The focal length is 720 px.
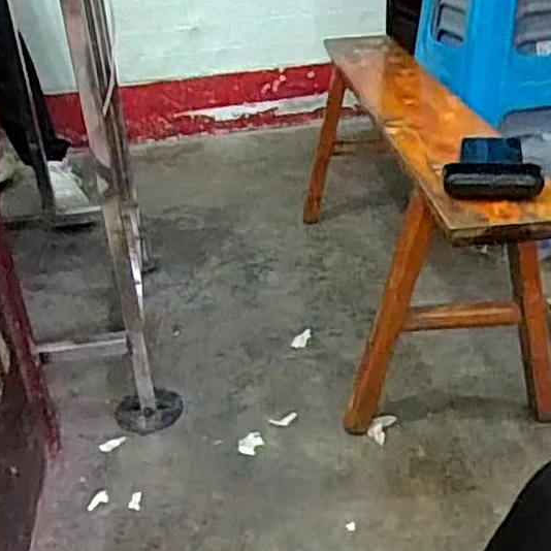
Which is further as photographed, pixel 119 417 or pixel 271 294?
pixel 271 294

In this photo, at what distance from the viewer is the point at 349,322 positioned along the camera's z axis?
1366 mm

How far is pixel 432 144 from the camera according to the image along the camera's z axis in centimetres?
101.1

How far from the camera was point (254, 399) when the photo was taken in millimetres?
1191

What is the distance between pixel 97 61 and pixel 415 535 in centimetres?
75.6

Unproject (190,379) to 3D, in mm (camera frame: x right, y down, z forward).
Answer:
(-147, 179, 1237)

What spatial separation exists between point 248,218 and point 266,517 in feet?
3.19

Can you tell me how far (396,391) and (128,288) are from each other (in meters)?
0.46

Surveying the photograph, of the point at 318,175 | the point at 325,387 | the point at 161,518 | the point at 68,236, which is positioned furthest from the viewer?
the point at 318,175

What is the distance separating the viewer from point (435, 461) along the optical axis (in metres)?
1.03

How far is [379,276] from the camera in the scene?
1.51 metres

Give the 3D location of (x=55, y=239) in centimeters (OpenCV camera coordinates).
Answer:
(-47.8, -7.7, 154.8)

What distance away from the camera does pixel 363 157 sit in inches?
69.92

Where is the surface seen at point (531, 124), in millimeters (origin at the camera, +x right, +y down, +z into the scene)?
(519, -306, 1471)

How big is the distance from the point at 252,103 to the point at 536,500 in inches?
85.00

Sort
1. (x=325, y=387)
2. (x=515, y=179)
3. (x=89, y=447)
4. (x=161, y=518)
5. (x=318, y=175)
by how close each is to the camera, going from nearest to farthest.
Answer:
(x=515, y=179), (x=161, y=518), (x=89, y=447), (x=325, y=387), (x=318, y=175)

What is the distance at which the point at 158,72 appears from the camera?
7.922 feet

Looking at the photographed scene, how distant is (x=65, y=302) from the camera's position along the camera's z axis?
1.53 m

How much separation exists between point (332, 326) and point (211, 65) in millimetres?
1386

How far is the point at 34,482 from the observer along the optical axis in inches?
38.82

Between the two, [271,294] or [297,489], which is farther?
[271,294]

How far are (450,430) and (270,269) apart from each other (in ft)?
2.05
